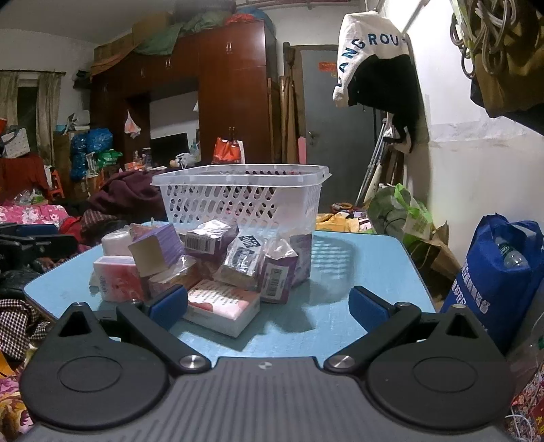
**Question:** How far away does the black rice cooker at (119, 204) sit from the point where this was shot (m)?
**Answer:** Not in the image.

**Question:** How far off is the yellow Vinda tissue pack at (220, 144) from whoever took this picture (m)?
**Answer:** No yellow Vinda tissue pack in view.

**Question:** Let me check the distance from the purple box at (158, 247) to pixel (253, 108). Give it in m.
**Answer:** Roughly 2.38 m.

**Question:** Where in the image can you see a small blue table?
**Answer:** (357, 272)

